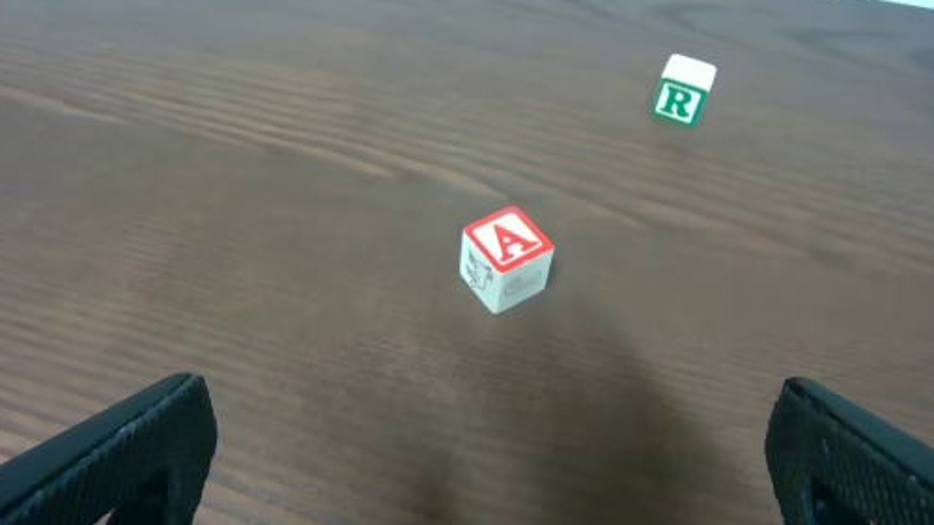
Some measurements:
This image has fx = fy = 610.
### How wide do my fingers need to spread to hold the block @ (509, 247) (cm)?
4.1

